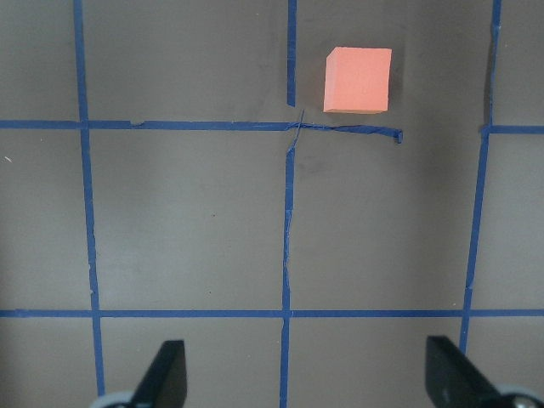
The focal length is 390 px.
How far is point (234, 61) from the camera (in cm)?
45.2
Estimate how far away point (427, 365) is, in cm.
14.4
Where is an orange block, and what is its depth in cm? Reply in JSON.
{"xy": [358, 71], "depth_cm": 40.1}
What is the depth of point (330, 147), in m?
0.473
